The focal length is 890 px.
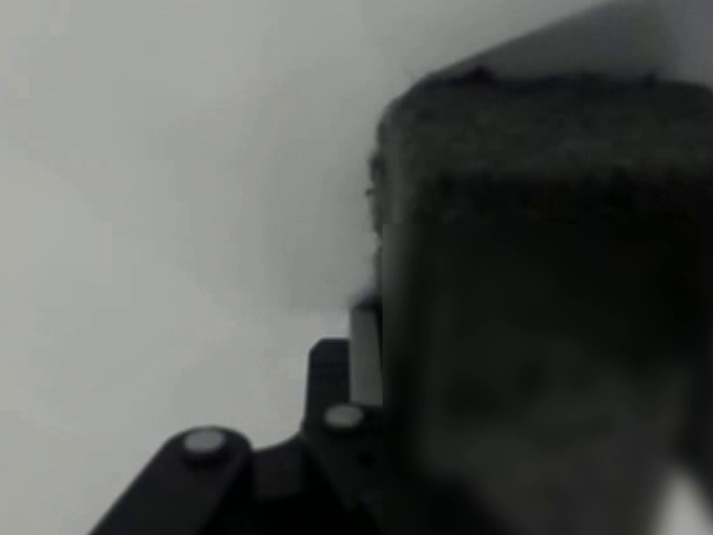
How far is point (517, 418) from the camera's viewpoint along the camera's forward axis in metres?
0.130

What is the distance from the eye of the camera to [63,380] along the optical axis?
0.543 feet

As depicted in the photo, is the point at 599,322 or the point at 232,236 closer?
the point at 599,322

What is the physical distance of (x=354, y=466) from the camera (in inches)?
4.54

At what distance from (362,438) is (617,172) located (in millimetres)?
50

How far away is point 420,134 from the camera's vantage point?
0.125 meters

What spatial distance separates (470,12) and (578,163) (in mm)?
30

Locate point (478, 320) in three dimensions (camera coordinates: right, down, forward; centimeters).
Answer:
(1.7, 0.8, 12.6)

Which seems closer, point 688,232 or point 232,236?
point 688,232

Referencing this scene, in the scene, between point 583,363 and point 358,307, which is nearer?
point 583,363

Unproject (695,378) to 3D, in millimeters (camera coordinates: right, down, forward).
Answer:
(49, 16, 130)

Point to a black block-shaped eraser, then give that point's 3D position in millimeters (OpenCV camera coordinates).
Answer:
(570, 156), at (29, -15, 121)

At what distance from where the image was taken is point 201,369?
16.9 centimetres

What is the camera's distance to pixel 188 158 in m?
0.142

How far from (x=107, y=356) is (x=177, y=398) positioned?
0.055 ft

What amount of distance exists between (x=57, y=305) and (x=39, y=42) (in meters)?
0.049

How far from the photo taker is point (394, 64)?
0.136 metres

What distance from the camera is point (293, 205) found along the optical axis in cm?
15.0
